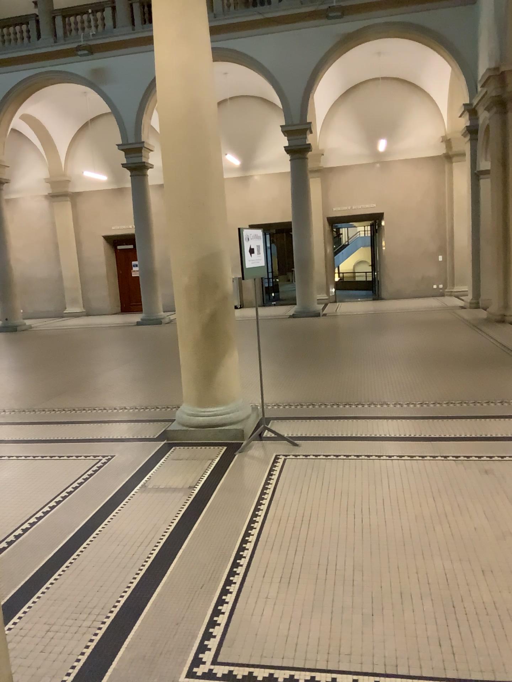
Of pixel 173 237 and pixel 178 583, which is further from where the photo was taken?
pixel 173 237

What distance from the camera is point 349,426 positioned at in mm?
4980

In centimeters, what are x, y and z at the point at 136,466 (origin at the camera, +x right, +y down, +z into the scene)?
(-93, 104, 441)

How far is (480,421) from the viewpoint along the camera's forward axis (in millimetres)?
4812

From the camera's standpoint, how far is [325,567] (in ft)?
9.30

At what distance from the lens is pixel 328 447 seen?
4.55 m

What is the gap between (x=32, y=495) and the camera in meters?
3.98

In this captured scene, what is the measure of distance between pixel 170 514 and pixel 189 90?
3342 mm

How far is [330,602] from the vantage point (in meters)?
2.55

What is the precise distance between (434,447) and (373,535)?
4.65 feet

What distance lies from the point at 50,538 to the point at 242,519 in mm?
1125

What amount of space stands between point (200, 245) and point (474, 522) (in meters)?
2.99

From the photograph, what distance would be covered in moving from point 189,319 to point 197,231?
0.76 metres

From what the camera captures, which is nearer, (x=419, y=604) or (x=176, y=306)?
(x=419, y=604)

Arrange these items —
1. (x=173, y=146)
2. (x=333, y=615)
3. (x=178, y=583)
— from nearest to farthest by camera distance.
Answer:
(x=333, y=615), (x=178, y=583), (x=173, y=146)

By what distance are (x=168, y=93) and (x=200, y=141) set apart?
0.53m

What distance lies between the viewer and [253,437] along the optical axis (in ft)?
16.1

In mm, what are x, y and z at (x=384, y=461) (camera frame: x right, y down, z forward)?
(957, 944, 4191)

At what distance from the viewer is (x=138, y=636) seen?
241 centimetres

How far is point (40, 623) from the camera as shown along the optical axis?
2.55 meters

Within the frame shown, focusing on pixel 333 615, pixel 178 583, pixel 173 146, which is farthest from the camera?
pixel 173 146

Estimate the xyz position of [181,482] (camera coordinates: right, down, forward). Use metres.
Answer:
(-0.53, 1.06, 4.05)
